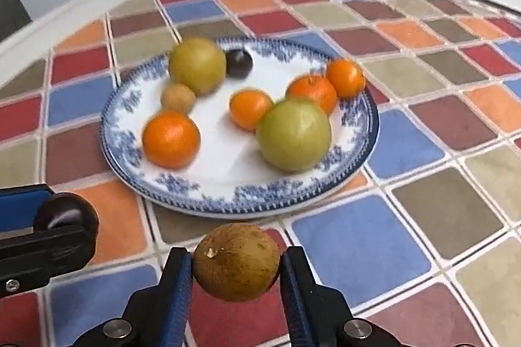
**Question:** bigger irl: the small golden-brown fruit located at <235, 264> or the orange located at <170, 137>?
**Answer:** orange

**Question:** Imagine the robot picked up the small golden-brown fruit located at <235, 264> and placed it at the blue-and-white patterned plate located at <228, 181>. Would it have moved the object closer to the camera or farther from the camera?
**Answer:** farther

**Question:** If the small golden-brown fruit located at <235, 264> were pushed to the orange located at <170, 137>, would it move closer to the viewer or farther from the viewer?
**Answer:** farther

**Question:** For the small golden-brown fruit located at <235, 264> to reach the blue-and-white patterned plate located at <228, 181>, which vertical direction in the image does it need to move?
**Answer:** up

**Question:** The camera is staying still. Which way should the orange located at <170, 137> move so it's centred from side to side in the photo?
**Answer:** right

